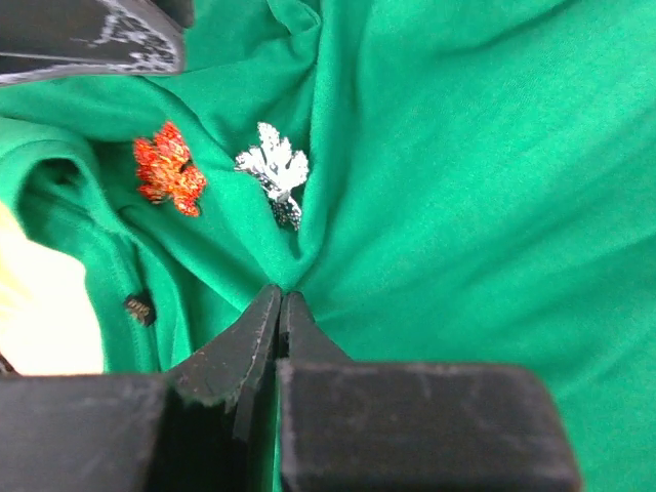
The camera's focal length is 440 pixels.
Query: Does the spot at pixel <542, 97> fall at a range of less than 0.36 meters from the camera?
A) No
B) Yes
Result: B
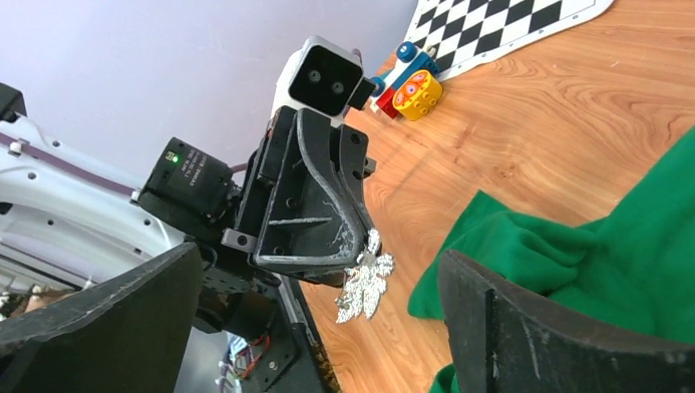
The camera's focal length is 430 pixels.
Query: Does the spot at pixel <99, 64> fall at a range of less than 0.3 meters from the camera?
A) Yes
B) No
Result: B
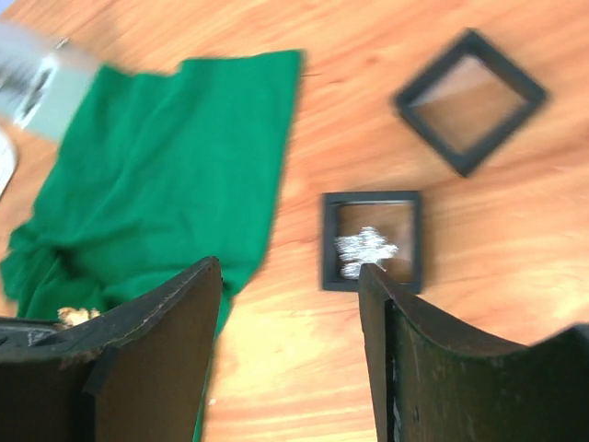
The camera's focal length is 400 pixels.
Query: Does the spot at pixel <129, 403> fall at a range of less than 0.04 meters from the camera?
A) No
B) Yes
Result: A
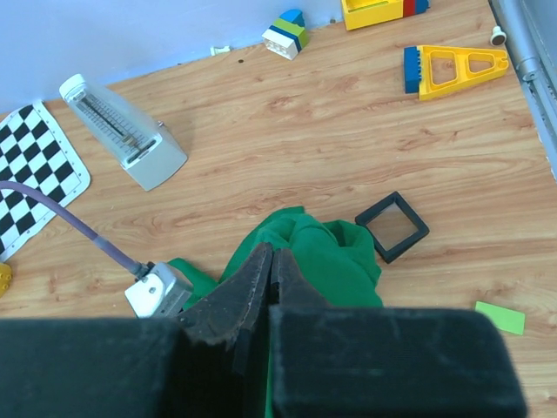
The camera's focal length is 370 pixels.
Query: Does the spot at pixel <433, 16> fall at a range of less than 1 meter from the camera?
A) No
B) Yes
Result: B
